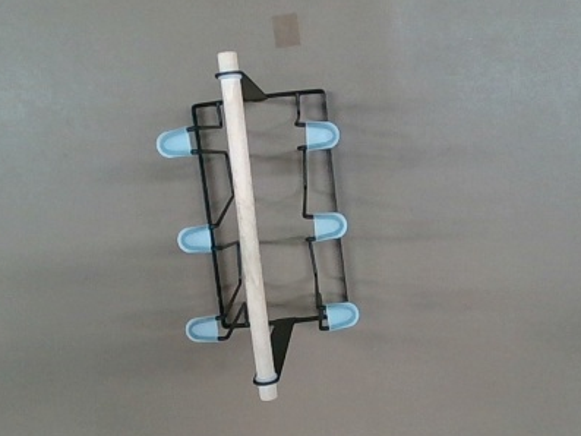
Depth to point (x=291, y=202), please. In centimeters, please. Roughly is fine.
57 cm
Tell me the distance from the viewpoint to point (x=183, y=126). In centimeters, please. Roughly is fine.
57 cm
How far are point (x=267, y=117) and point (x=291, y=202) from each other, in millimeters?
87 mm
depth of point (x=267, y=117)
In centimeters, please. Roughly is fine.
56 cm
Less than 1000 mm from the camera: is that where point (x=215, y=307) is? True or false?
true
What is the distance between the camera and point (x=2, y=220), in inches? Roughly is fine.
23 in
